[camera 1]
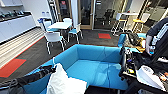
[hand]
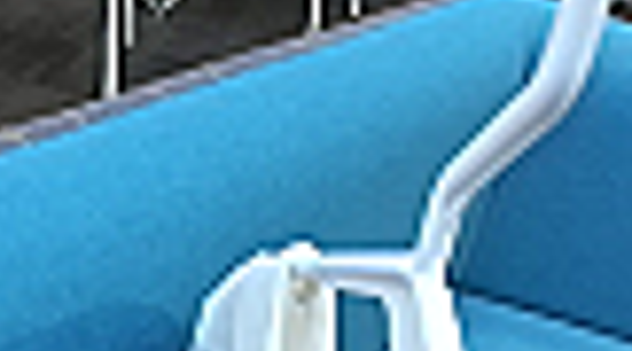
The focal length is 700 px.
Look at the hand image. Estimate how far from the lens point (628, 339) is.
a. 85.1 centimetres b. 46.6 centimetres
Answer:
a. 85.1 centimetres
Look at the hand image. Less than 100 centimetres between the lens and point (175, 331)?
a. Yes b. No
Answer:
a. Yes
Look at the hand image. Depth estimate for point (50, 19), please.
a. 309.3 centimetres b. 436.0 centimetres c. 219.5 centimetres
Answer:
c. 219.5 centimetres
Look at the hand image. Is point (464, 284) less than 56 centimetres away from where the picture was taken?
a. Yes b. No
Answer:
b. No
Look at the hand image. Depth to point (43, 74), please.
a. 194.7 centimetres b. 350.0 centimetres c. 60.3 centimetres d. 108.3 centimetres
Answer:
a. 194.7 centimetres
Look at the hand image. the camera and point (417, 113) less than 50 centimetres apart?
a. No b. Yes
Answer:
a. No
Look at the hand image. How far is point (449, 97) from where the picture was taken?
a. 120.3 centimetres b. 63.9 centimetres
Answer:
b. 63.9 centimetres
